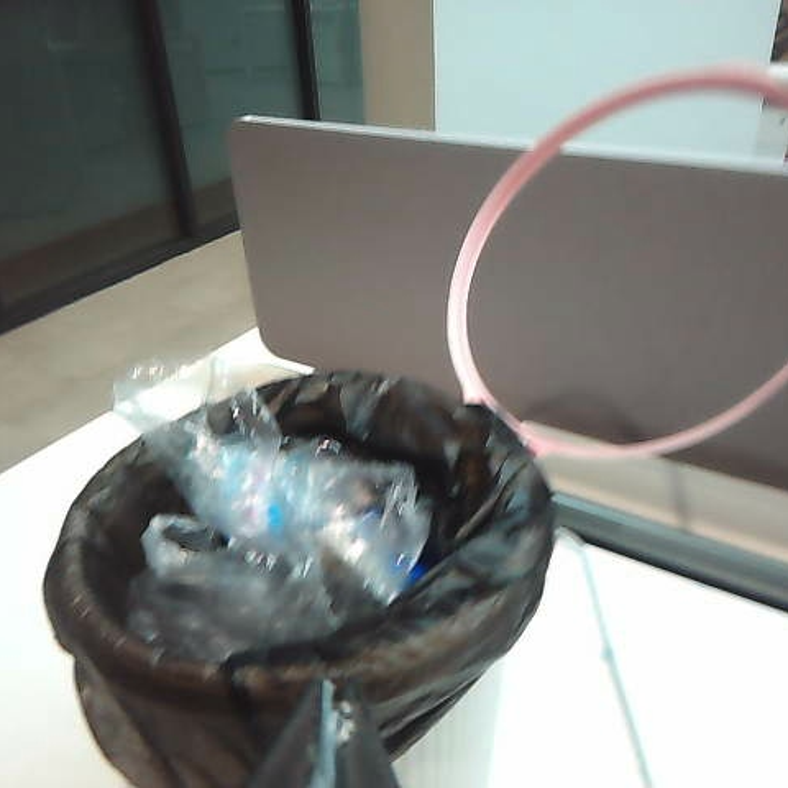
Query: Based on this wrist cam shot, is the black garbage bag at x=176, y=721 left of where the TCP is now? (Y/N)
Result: Y
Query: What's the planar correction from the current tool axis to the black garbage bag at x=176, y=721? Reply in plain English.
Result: In the gripper frame, pointing the fingers straight at the black garbage bag at x=176, y=721 calls for a shift of 8.4 centimeters left and 19.3 centimeters down.
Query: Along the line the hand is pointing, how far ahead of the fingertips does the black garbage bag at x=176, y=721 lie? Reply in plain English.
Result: The remaining forward travel before the fingers are even with the black garbage bag at x=176, y=721 is 12.7 centimeters.
